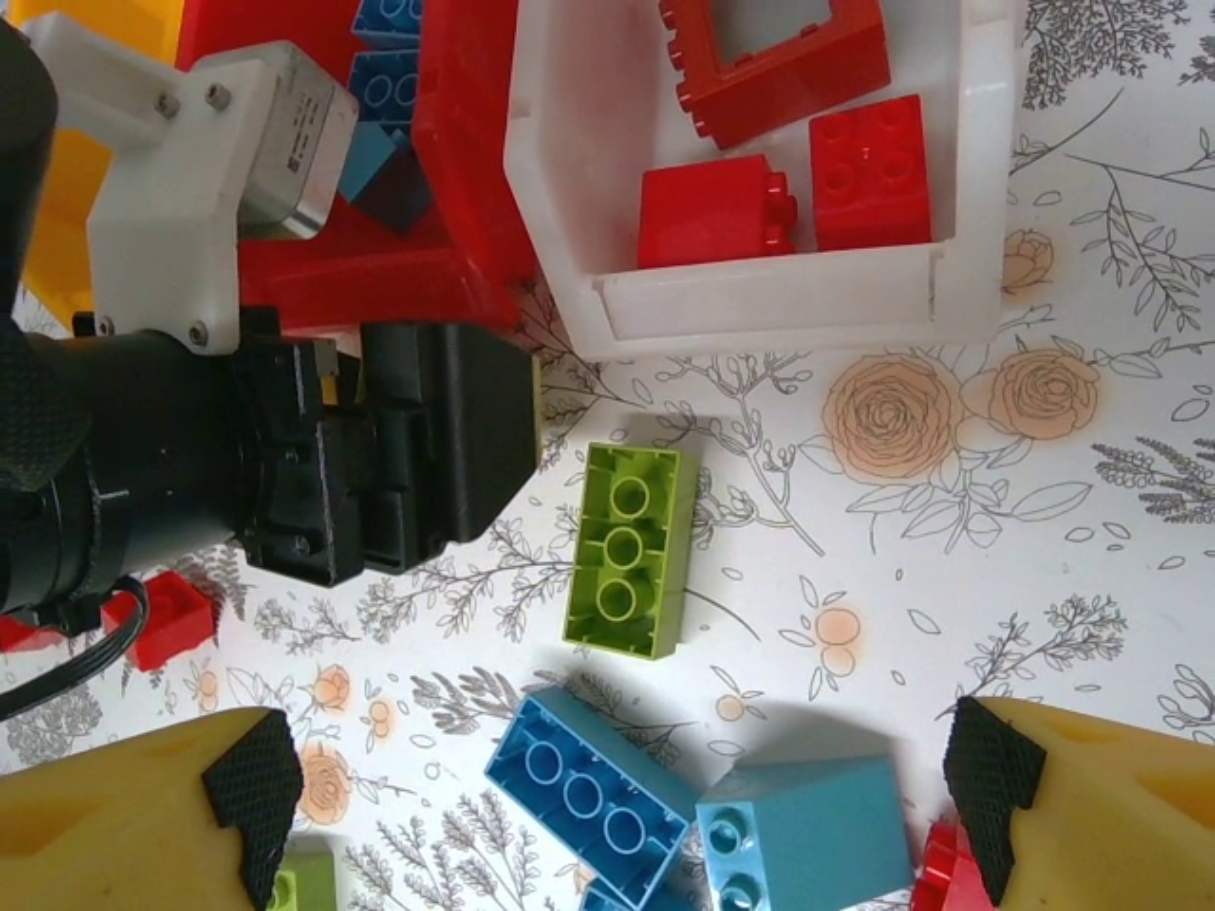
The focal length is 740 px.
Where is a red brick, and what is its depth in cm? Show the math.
Pixel: (712, 205)
Endpoints: (640, 220), (795, 201)
Size in pixels = √((795 - 640)² + (220 - 201)²) = 156 px
Real size ≈ 4.7 cm
Depth = focal length × real size / size in pixels = 740 × 4.7 / 156 = 22.3 cm
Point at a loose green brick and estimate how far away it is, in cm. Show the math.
Pixel: (627, 551)
Endpoints: (619, 651), (646, 448)
Size in pixels = √((646 - 619)² + (651 - 448)²) = 205 px
Real size ≈ 6.4 cm
Depth = focal length × real size / size in pixels = 740 × 6.4 / 205 = 23.1 cm
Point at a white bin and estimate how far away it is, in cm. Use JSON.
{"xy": [760, 314], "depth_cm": 20.6}
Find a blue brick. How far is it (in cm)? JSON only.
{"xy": [589, 779], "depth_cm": 23.2}
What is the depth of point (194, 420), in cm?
16.6
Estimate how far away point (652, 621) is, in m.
0.233
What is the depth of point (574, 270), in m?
0.214
